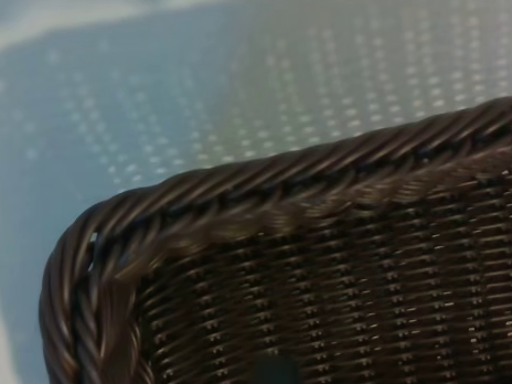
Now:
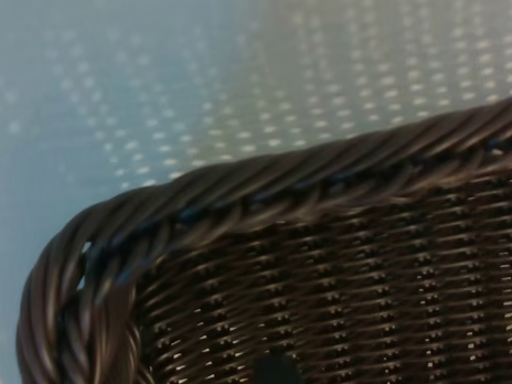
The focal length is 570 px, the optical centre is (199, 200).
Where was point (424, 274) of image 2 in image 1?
[389, 279]
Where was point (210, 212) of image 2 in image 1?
[193, 207]
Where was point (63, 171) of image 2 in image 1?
[73, 190]
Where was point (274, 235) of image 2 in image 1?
[256, 245]
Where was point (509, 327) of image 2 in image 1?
[471, 328]
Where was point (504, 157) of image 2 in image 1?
[430, 165]
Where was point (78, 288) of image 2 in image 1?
[88, 270]
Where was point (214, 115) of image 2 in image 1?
[201, 142]
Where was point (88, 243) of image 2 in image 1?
[95, 233]
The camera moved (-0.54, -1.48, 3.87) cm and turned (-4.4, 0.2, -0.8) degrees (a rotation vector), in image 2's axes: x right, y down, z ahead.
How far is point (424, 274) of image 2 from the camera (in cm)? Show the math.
In image 1: (389, 279)
Lens distortion: small
Corrected for the turn = (389, 279) rotated by (4.4, -0.2, 0.8) degrees = (385, 237)
Shift in x = 385 - 424 = -39 px
Pixels from centre = 385 - 199 = 186 px
Depth = (focal length × move right - pixels from centre × move ahead) / shift = (570 × (-0.54) - 186 × 3.87) / (-39) = (-307.8 - 719.82) / (-39) = -1027.62 / (-39) = 26.3 cm
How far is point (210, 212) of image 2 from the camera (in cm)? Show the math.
In image 1: (193, 207)
Lens distortion: small
Corrected for the turn = (193, 207) rotated by (4.4, -0.2, 0.8) degrees = (191, 163)
Shift in y = 163 - 212 = -49 px
Pixels from centre = 163 - 200 = -37 px
Depth = (focal length × move down - pixels from centre × move ahead) / shift = (570 × (-1.48) - (-37) × 3.87) / (-49) = (-843.6 - (-143.19)) / (-49) = -700.41 / (-49) = 14.3 cm
